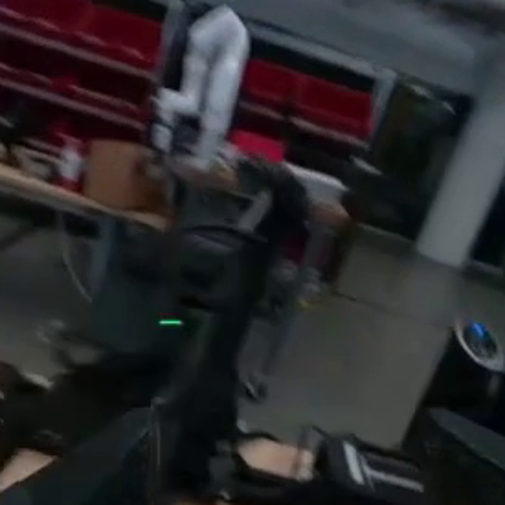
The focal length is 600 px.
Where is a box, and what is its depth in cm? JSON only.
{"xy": [122, 186], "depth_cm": 276.2}
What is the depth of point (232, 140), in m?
3.50
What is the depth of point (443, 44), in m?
5.28
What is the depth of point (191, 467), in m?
0.80
